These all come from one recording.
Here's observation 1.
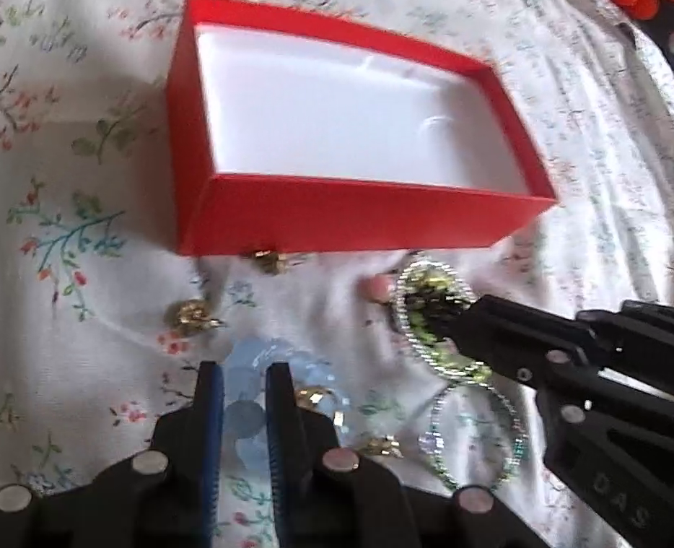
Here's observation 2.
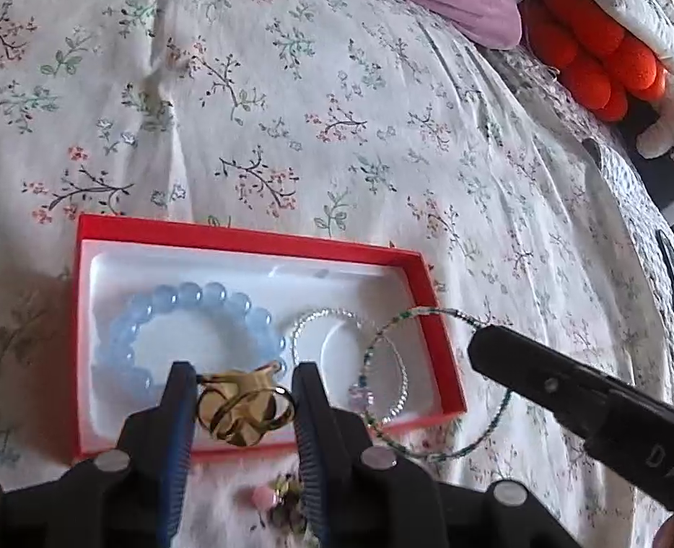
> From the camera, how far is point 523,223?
about 437 mm
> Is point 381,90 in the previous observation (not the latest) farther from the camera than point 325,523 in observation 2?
yes
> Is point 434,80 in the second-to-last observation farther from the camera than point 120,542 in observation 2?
yes
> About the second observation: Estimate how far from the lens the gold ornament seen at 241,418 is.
about 112 mm
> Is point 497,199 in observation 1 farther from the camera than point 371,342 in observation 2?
no
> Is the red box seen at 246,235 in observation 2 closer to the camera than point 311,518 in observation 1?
no
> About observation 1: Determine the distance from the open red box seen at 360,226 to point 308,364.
about 58 mm
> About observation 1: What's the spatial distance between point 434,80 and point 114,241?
about 181 mm
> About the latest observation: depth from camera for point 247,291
about 195 mm
